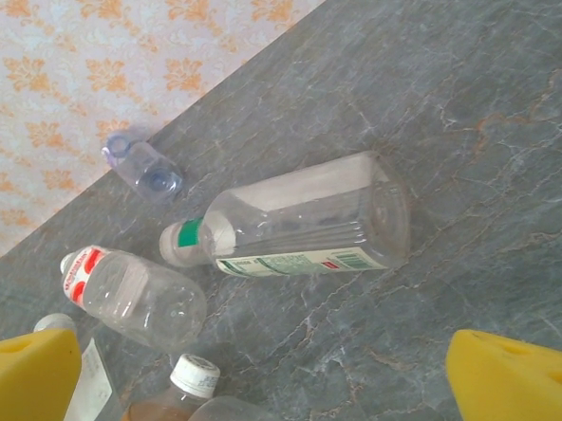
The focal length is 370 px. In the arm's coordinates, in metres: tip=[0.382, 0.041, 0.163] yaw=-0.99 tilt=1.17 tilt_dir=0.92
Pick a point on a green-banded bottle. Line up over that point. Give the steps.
Green-banded bottle: at (306, 220)
Spot straight below the gripper: (437, 402)
Offset right in the picture ≈ -0.031 m
Offset up in the picture ≈ 0.090 m
Picture right, in the arm's axes = (cos(yaw), sin(yaw)) = (cos(-0.99), sin(-0.99)) = (0.549, -0.836)
Picture up, in the arm's axes = (-sin(yaw), cos(yaw)) = (0.836, 0.549)
Move = offset right × picture right + offset up × picture up = -0.031 × (0.549, -0.836) + 0.090 × (0.836, 0.549) = (0.058, 0.075) m
New position = tip + move = (0.382, 0.041) + (0.058, 0.075) = (0.440, 0.116) m
Distance to move = √(0.058² + 0.075²) = 0.095 m
Already lined up (within 0.02 m)? 0.095 ≥ 0.02, so no
